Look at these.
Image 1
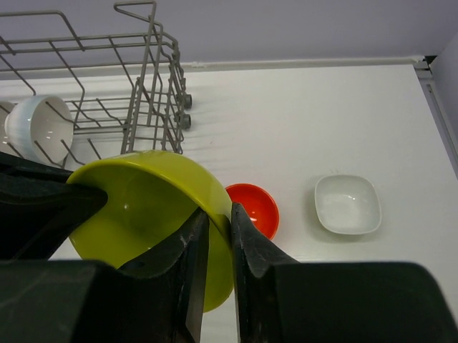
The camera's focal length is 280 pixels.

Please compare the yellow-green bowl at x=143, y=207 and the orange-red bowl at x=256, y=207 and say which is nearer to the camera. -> Pretty sure it's the yellow-green bowl.
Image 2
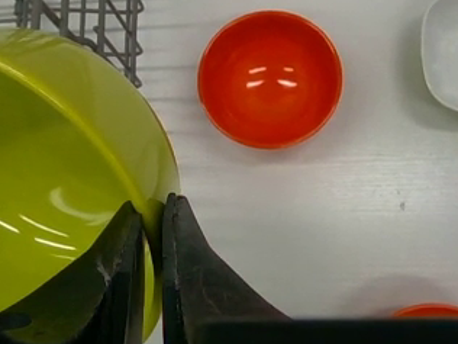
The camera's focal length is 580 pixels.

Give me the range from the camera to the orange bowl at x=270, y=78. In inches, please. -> Roughly 18.8 in from the viewpoint.
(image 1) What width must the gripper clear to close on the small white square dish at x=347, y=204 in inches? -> My estimate is 4.0 in.
